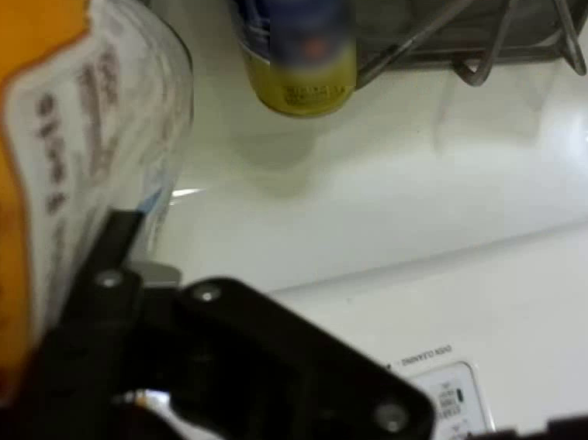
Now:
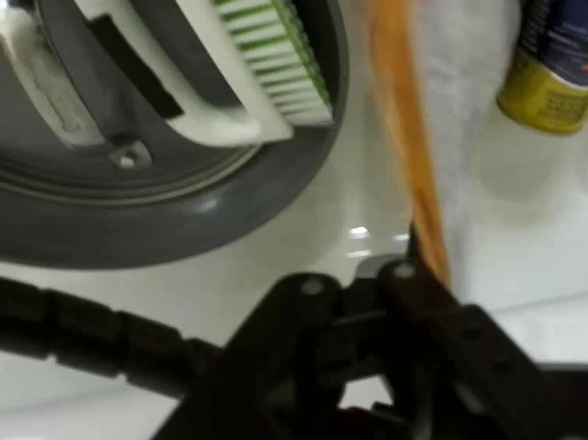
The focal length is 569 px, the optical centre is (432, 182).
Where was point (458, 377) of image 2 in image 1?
on the gripper
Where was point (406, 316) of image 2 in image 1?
on the gripper
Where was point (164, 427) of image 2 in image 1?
on the gripper
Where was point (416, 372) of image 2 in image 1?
on the gripper
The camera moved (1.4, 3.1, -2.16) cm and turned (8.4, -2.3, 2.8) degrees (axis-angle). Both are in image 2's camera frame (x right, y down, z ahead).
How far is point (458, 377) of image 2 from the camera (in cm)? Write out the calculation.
In image 1: it moves with the camera, so can't triangulate
Depth ≈ 8.7 cm
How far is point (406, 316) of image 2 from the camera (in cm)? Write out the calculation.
In image 1: it moves with the camera, so can't triangulate
Depth ≈ 10.8 cm
